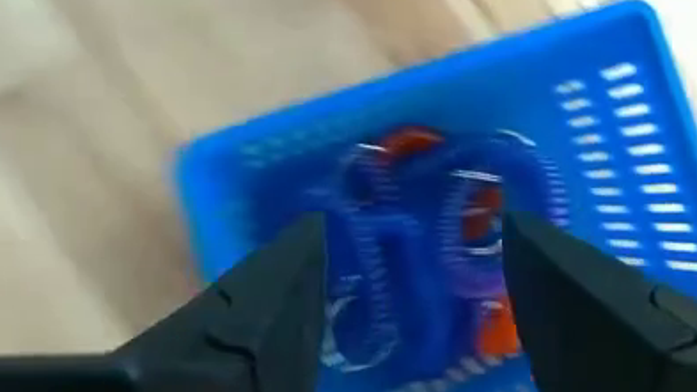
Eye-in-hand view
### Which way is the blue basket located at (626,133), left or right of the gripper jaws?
Right.

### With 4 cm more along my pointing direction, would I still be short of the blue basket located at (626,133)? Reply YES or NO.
YES.

